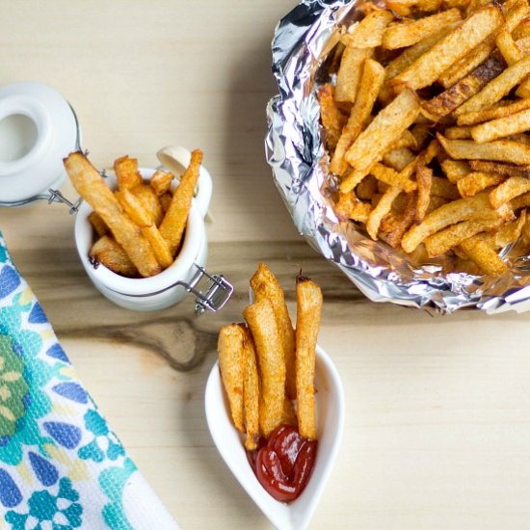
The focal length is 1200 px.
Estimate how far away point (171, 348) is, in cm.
61.6
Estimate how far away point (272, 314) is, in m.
0.560
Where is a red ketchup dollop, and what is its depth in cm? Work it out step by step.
Pixel: (284, 463)
Edge pixels: (276, 498), (293, 427)
Apparent span = √((293 − 276)² + (498 − 427)²) = 73 px
True span ≈ 3.5 cm
Distance from the camera = focal length × true span / apparent span = 1200 × 3.5 / 73 = 57.5 cm
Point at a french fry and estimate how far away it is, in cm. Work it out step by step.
Pixel: (307, 354)
Edge pixels: (305, 437), (307, 278)
Apparent span = √((307 − 305)² + (437 − 278)²) = 159 px
True span ≈ 7.4 cm
Distance from the camera = focal length × true span / apparent span = 1200 × 7.4 / 159 = 55.8 cm
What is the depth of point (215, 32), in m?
0.643
